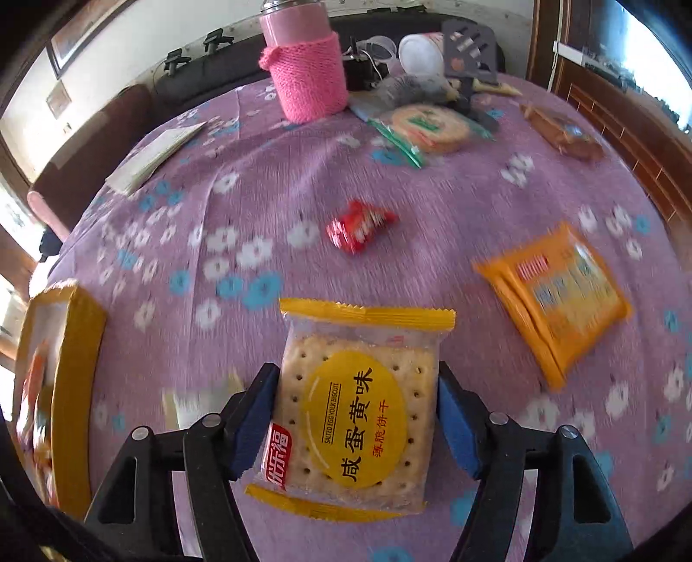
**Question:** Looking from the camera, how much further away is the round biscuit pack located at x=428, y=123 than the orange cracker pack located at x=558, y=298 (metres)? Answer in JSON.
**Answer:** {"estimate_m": 0.09}

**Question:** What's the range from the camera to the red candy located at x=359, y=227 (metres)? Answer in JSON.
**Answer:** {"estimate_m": 0.15}

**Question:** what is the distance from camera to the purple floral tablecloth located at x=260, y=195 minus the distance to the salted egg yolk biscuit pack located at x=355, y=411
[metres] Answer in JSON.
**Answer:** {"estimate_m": 0.10}

